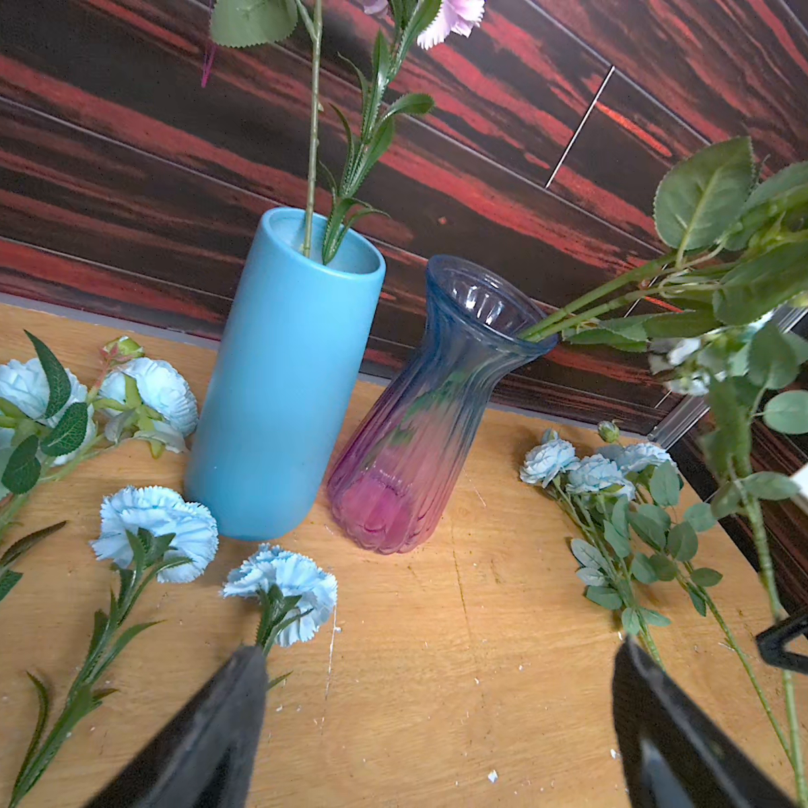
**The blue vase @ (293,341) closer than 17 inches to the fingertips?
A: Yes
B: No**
A

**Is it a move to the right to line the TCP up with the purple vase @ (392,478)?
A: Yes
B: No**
B

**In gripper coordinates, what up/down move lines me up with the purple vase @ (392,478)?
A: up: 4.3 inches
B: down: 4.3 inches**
B

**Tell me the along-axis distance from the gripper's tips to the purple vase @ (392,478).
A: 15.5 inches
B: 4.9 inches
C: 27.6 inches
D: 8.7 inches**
D

